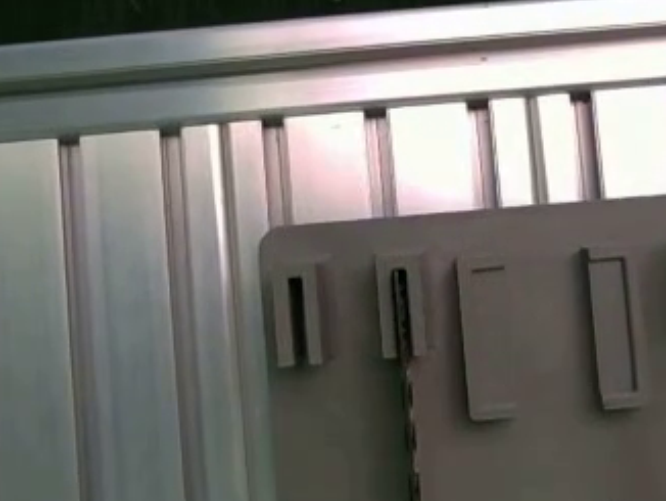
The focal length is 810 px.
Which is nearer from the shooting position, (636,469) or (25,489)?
(636,469)

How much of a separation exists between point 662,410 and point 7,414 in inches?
9.64

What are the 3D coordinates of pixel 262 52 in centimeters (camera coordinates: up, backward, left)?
(7.6, -31.0, 2.6)

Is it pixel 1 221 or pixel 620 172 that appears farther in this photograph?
pixel 1 221

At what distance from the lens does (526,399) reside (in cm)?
29.5

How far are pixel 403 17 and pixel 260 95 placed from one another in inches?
2.46

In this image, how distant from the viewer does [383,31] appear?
0.31 metres

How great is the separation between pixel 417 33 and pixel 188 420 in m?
0.17

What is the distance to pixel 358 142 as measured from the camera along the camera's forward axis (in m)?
0.31

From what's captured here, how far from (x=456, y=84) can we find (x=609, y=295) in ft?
0.32

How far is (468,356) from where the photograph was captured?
0.29 metres

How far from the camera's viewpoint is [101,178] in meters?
0.32

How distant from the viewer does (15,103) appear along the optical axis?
1.054 ft

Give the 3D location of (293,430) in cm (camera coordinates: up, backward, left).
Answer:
(-6.6, -30.3, 1.4)

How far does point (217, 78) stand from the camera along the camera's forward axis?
1.031 ft

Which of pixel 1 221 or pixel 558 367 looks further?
pixel 1 221

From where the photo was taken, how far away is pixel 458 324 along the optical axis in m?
0.30
